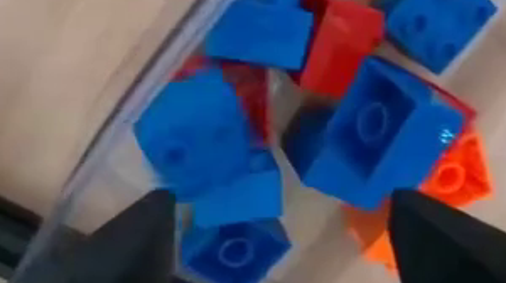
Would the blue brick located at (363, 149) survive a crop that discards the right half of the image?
no
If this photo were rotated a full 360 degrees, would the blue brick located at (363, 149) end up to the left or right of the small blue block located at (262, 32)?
right
